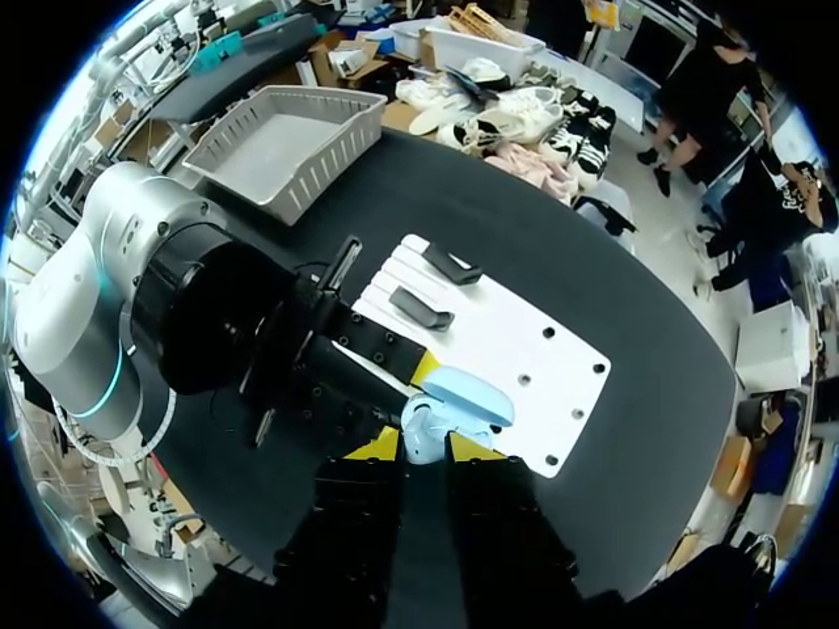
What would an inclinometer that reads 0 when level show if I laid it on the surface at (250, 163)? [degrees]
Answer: 0 deg
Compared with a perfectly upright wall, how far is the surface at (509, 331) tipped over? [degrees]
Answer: 90 deg
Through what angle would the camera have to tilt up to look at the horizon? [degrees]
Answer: 75 deg
